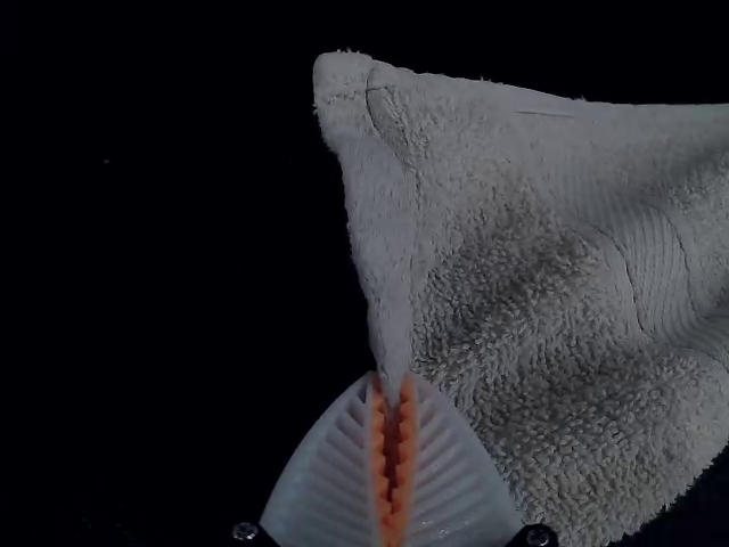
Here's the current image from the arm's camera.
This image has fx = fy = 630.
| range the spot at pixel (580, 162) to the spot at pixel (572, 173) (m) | 0.005 |
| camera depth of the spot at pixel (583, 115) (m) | 0.179 |
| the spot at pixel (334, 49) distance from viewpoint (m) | 0.223 |
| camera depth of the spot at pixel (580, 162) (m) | 0.175 |
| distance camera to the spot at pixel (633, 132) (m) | 0.179 |
